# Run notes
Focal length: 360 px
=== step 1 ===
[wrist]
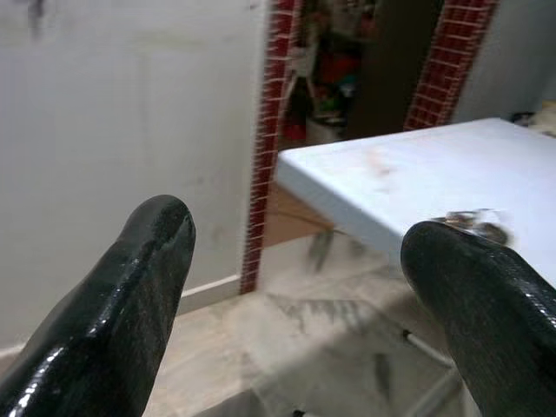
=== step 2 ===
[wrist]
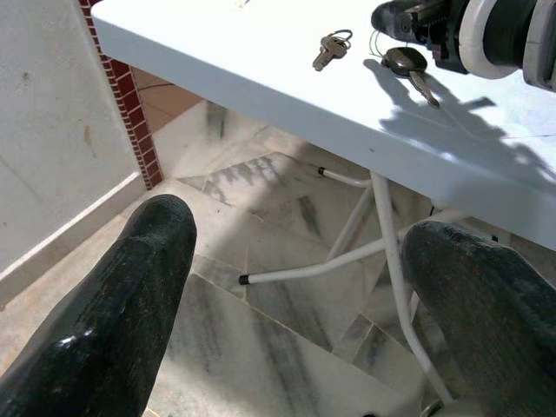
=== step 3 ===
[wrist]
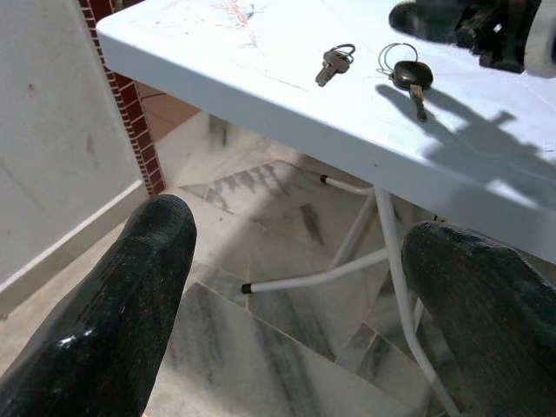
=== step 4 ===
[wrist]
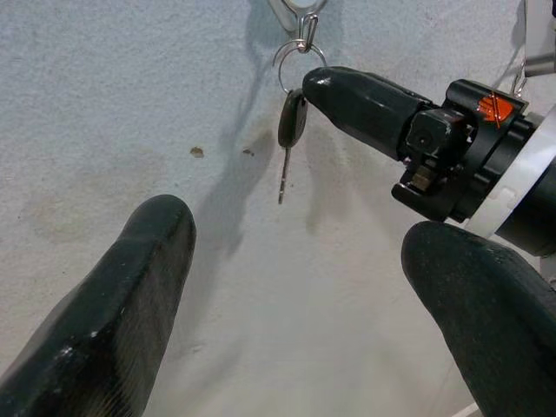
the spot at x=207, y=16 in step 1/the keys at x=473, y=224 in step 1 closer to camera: the keys at x=473, y=224 in step 1
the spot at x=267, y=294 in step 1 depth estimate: 1255 millimeters
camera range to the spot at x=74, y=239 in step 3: 943 millimeters
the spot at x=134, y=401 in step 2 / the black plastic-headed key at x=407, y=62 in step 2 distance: 319 millimeters
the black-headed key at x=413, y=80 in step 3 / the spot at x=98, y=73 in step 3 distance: 763 millimeters
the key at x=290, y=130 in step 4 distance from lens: 215 millimeters
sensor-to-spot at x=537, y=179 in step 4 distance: 125 millimeters
